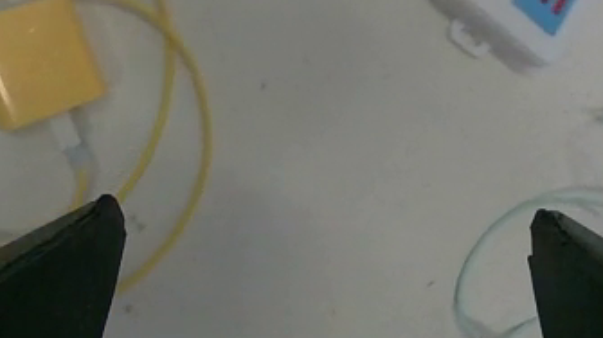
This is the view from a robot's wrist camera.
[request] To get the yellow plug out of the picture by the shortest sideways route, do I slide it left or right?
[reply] left
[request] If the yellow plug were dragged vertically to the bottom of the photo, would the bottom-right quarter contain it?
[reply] no
